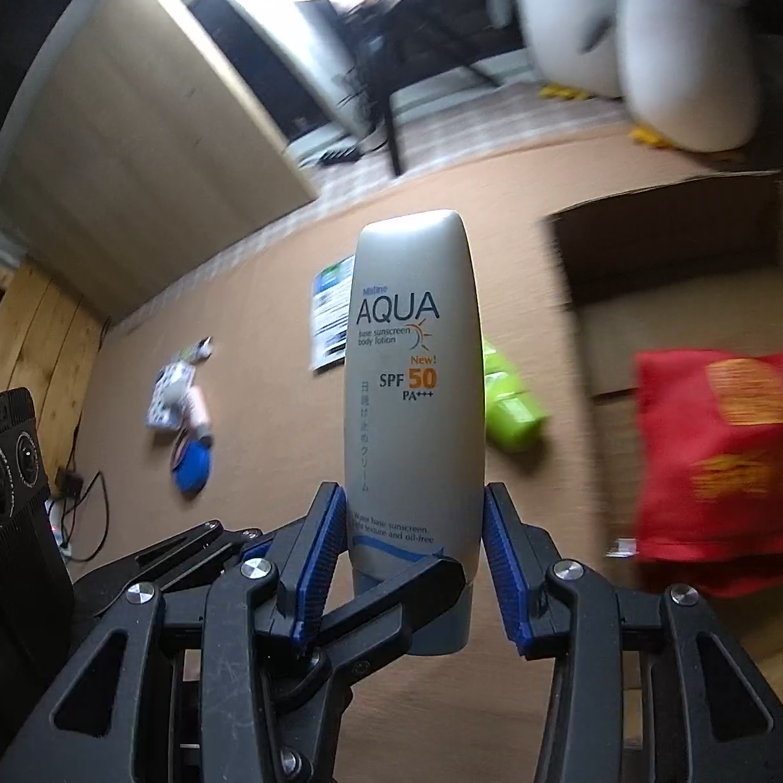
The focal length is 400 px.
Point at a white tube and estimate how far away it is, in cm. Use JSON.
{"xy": [413, 380], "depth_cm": 10.6}
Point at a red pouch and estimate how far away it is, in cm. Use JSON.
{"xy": [726, 497], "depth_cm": 12.1}
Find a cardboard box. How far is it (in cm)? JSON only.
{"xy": [737, 263], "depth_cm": 18.5}
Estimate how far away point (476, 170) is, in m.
0.329
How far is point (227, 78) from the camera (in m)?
0.298
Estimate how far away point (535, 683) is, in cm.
16.6
